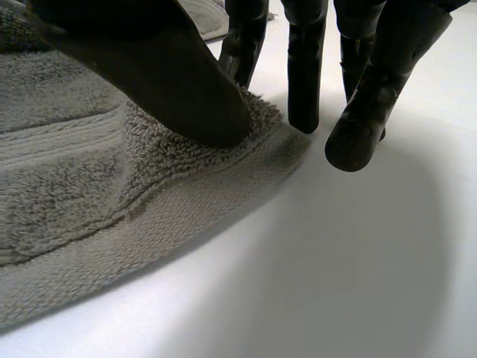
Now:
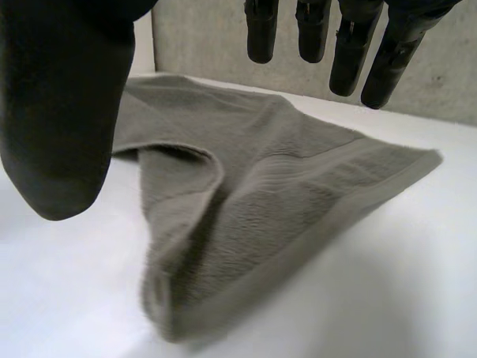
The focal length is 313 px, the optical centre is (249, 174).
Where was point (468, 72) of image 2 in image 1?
out of view
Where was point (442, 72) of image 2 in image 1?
out of view
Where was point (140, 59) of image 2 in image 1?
out of view
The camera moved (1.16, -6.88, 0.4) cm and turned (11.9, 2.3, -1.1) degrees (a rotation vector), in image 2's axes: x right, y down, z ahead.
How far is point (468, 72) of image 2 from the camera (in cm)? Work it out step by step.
In image 1: out of view, so can't triangulate
Depth ≈ 54.7 cm
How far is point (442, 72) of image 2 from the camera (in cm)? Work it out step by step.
In image 1: out of view, so can't triangulate
Depth ≈ 57.0 cm
